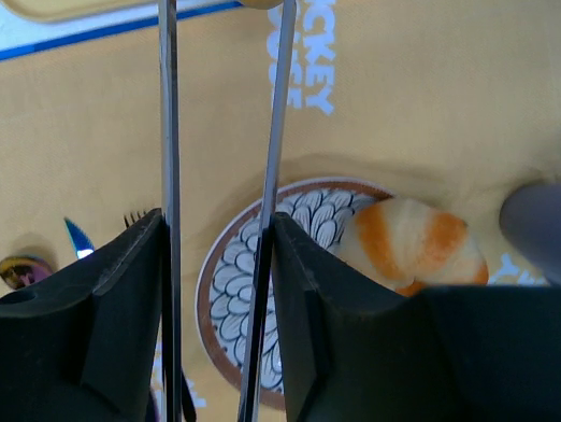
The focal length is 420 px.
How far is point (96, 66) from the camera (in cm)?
31.8
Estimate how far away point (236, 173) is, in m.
0.344
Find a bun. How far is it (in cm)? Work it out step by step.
Location: (406, 244)
Edge pixels: (347, 224), (488, 277)
Size in the image = √((488 − 347)² + (277 − 224)²) = 151 px
Actual size ≈ 10.8 cm
Distance from the camera = focal length × actual size ÷ size in the image = 420 × 10.8 ÷ 151 = 30.0 cm
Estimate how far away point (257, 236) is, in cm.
34.7
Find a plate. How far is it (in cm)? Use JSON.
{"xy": [320, 204], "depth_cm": 34.0}
